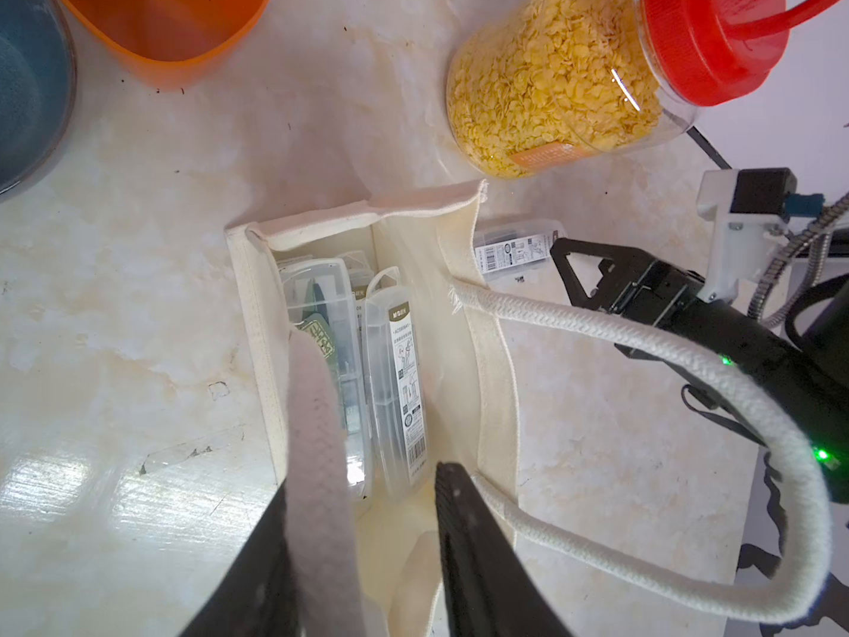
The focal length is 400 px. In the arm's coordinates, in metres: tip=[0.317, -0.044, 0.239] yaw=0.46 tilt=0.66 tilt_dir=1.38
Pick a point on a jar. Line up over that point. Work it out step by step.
Jar: at (653, 30)
Spot straight below the gripper: (240, 352)
Error right in the image ≈ 0.194 m
Error up in the image ≈ 0.178 m
Image right, in the arm's axes = (cos(yaw), sin(yaw)) = (cos(0.46), sin(0.46)) = (0.896, 0.444)
Image up, in the arm's axes = (-sin(yaw), cos(yaw)) = (-0.444, 0.896)
Move = error right × image right + error up × image up = 0.194 × (0.896, 0.444) + 0.178 × (-0.444, 0.896) = (0.095, 0.246) m
Goal = tip + move = (0.317, -0.044) + (0.095, 0.246) = (0.412, 0.202) m
Length of the move = √(0.095² + 0.246²) = 0.264 m
Lined up before moving (within 0.02 m)? 0.264 ≥ 0.02, so no
